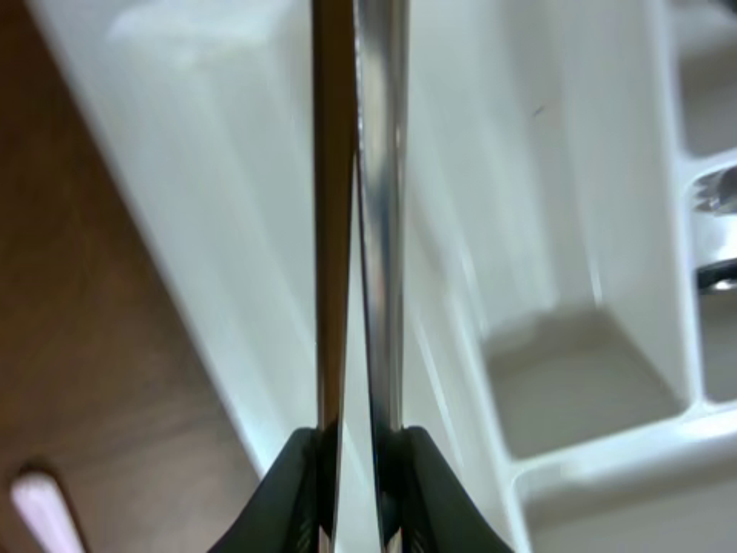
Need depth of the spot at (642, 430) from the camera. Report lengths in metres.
0.201 meters.
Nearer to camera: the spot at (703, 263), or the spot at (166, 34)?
The spot at (166, 34).
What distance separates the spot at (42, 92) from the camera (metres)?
0.193 meters.
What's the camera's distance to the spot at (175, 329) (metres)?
0.229 meters.
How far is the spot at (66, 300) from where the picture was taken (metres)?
0.222 meters.
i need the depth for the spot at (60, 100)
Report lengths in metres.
0.195 meters.
